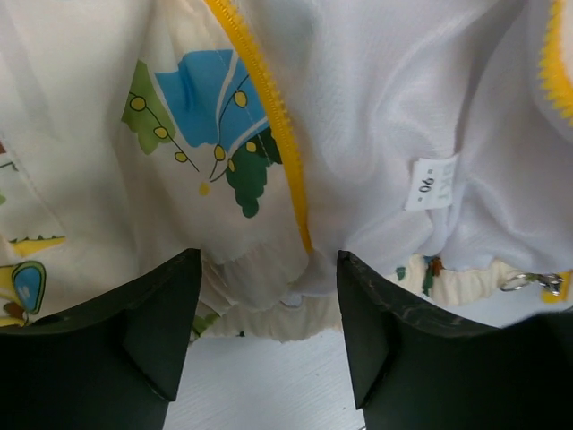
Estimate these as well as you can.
Prompt: Which way should the camera pan to push the size tag at <432, 181> further from the centre of the view, right or left?
A: left
B: right
Response: A: left

Prompt: If the size tag at <432, 181> gets towed away from the middle of the image, which side goes first, right or left?
A: left
B: right
Response: B: right

